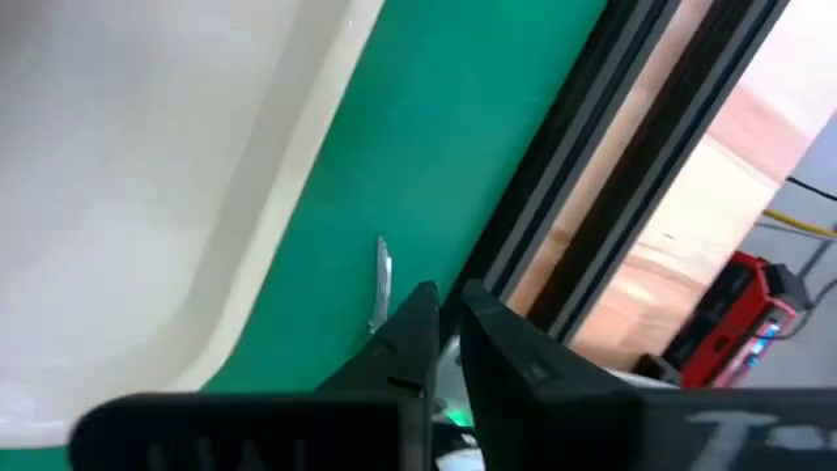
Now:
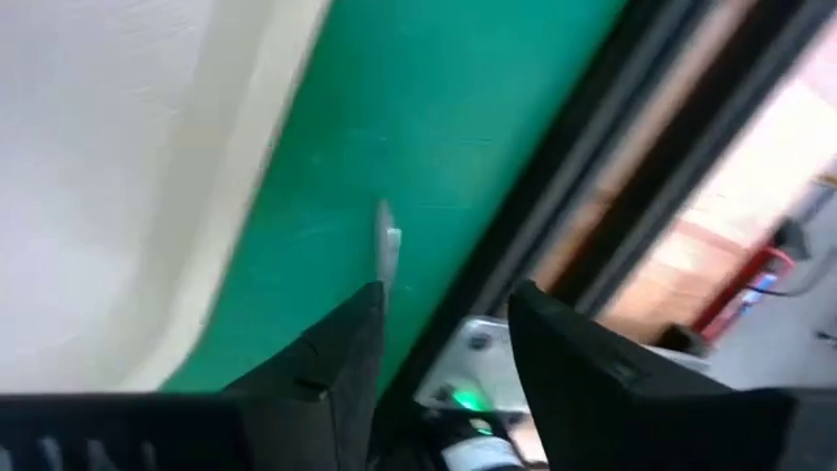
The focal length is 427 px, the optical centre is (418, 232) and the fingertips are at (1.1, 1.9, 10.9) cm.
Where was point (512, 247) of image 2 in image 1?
[486, 276]
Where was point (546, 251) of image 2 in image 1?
[517, 281]
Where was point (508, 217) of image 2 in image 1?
[482, 252]
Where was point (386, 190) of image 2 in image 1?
[384, 230]
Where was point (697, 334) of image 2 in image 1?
[669, 363]
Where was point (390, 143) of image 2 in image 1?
[389, 191]
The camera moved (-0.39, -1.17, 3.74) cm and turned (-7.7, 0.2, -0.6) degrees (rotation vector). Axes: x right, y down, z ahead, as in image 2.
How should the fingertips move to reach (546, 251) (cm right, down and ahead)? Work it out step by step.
In image 1: (517, 281)
Lens distortion: small
Corrected for the turn = (517, 281) rotated by (7.7, -0.2, 0.6) degrees = (515, 224)
Disparity in x = 515 − 546 = -31 px
Pixels from centre = 515 − 418 = 97 px
Depth = (focal length × move right − pixels from centre × move ahead) ÷ disparity = (427 × (-0.39) − 97 × 3.74) ÷ (-31) = (-166.53 − 362.78) ÷ (-31) = -529.31 ÷ (-31) = 17.1 cm
Right of the camera = (x − centre x) × depth ÷ focal length = (546 − 418) × 17.1 ÷ 427 = 5.1 cm
Down from the camera = (y − centre y) × depth ÷ focal length = (251 − 232) × 17.1 ÷ 427 = 0.8 cm
Offset = (right, down, depth) − fingertips = (5.1, 0.8, 17.1) − (1.1, 1.9, 10.9) = (4.0, -1.1, 6.2) cm
Would closing now pinch that exact spot? no
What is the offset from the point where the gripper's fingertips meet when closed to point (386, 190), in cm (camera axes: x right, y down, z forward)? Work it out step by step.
In image 1: (384, 230)
Lens distortion: small
Corrected for the turn = (384, 230) rotated by (7.7, -0.2, 0.6) degrees = (382, 172)
Disparity in y = 172 − 190 = -18 px
Pixels from centre = 172 − 232 = -60 px
Depth = (focal length × move down − pixels from centre × move ahead) ÷ disparity = (427 × (-1.17) − (-60) × 3.74) ÷ (-18) = (-499.59 − (-224.4)) ÷ (-18) = -275.19 ÷ (-18) = 15.3 cm
Right of the camera = (x − centre x) × depth ÷ focal length = (386 − 418) × 15.3 ÷ 427 = -1.1 cm
Down from the camera = (y − centre y) × depth ÷ focal length = (190 − 232) × 15.3 ÷ 427 = -1.5 cm
Offset = (right, down, depth) − fingertips = (-1.1, -1.5, 15.3) − (1.1, 1.9, 10.9) = (-2.2, -3.4, 4.4) cm
Would closing now pinch that exact spot? no
